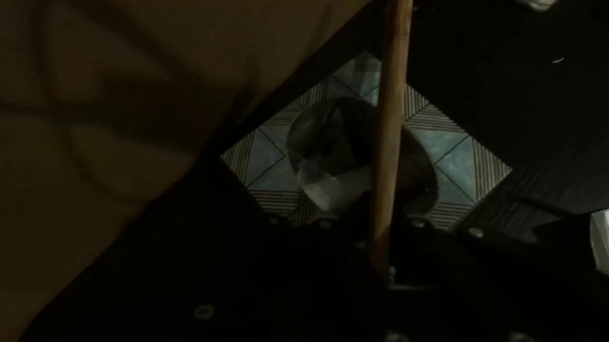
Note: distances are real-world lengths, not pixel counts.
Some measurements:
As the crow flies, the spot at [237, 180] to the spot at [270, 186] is 2.1 centimetres.
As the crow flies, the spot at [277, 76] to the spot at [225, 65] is 7.8 centimetres.
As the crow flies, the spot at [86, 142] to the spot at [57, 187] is 3.8 centimetres.
